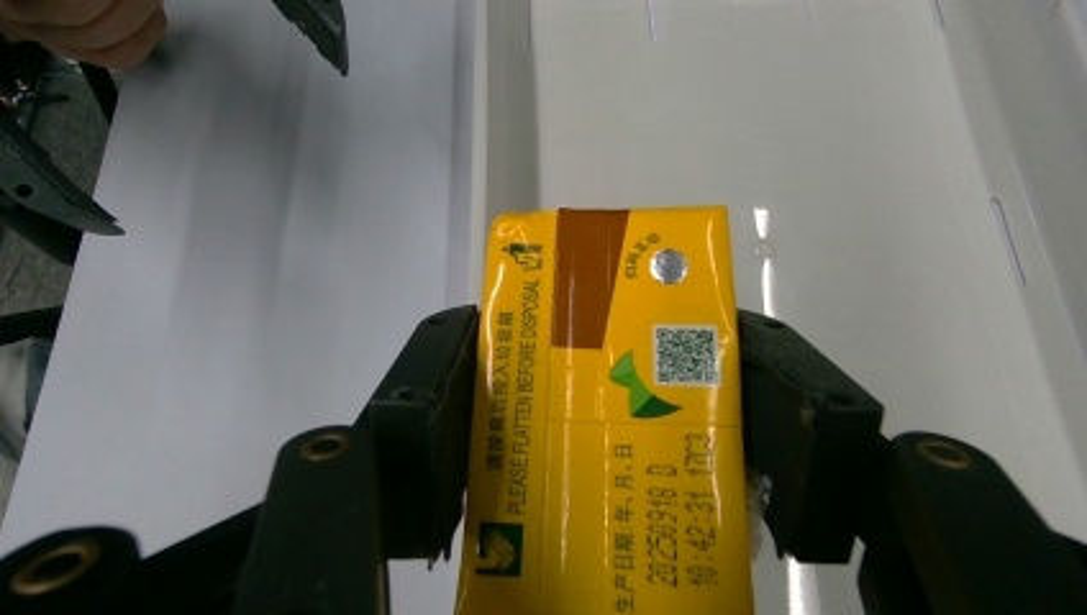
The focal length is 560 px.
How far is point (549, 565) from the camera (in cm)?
6.7
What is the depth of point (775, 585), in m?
0.168
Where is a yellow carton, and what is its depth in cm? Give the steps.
Pixel: (606, 518)
Edge pixels: (476, 415), (740, 409)
Apparent size = sqrt((740 - 476)**2 + (415 - 409)**2) = 264 px
Actual size ~ 3.5 cm
Depth = focal length * actual size / apparent size = 560 * 3.5 / 264 = 7.4 cm
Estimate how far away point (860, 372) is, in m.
0.189
